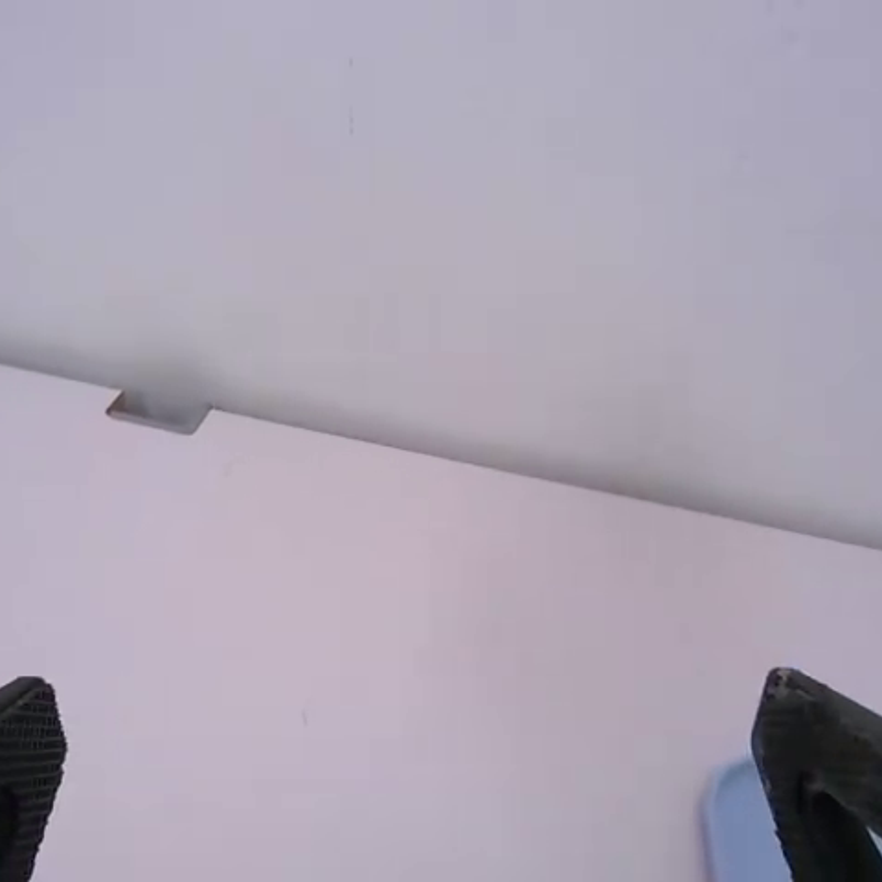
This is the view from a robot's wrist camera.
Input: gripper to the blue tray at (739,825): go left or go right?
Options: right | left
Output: right
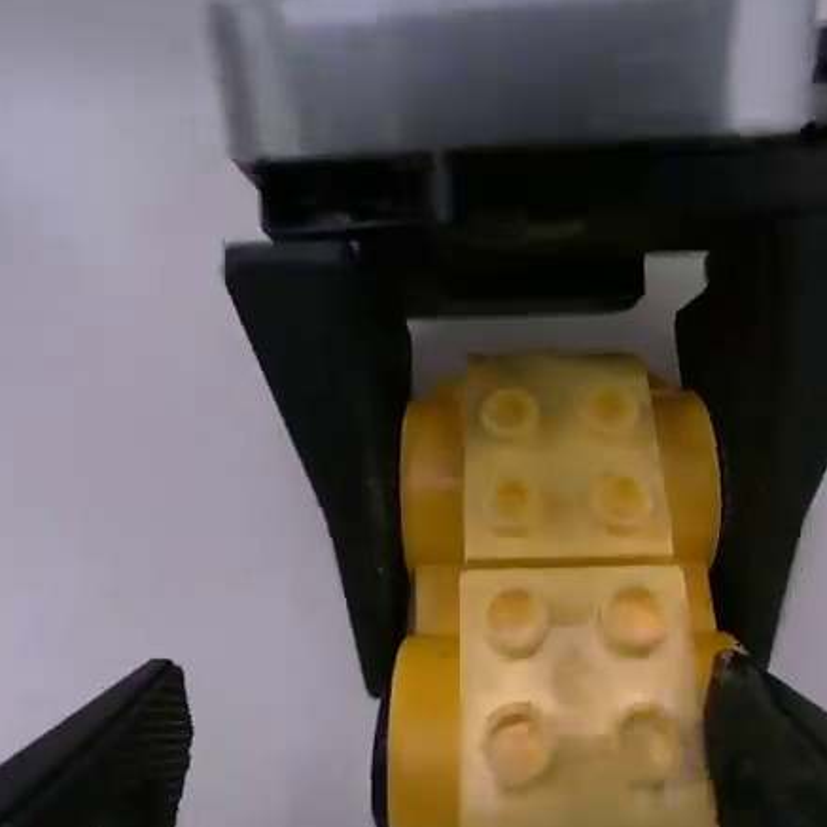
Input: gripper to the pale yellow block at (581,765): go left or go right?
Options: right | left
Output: right
